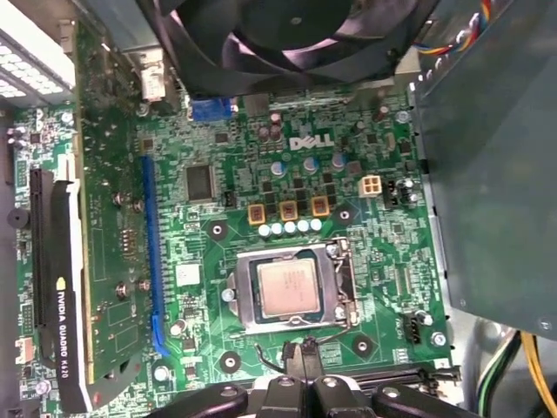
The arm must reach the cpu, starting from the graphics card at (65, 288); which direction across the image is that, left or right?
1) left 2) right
2)
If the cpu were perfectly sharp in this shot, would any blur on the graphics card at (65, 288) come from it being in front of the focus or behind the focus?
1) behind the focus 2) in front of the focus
2)
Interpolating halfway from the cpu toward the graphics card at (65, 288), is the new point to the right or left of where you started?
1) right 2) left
2)
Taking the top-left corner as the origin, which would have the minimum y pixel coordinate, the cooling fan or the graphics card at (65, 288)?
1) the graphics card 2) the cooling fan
2)
